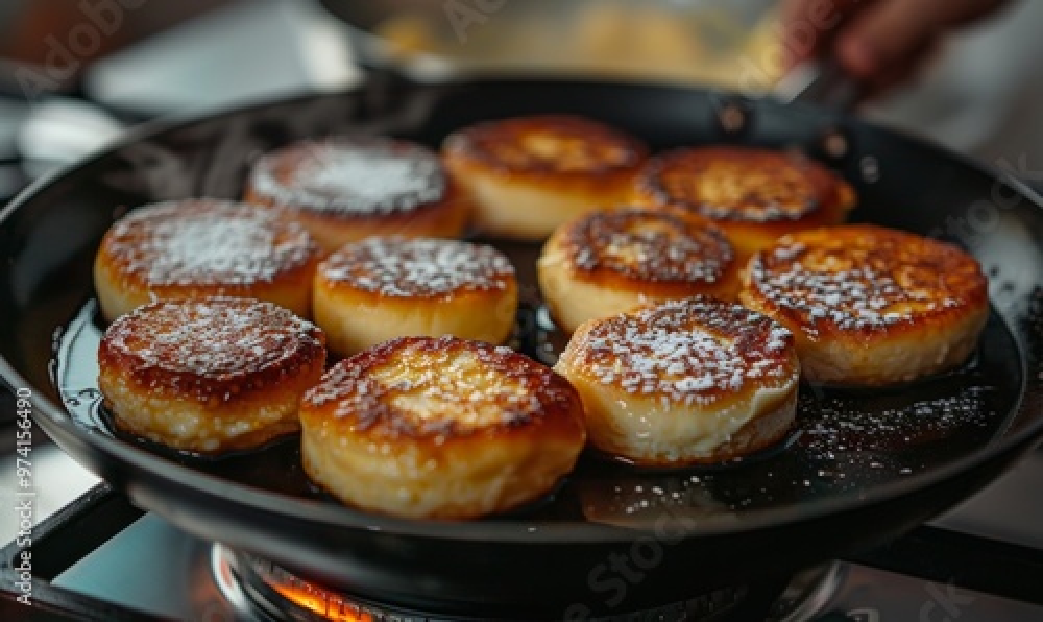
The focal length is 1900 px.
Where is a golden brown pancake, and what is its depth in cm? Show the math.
Pixel: (441, 428)
Endpoints: (303, 431), (583, 426)
Size in the image = √((583 - 303)² + (431 - 426)²) = 280 px
Physical size ≈ 6.5 cm
Depth = focal length × physical size / size in the image = 1900 × 6.5 / 280 = 44.1 cm
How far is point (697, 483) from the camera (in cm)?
46.4
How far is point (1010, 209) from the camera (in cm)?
57.3
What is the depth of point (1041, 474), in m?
0.545
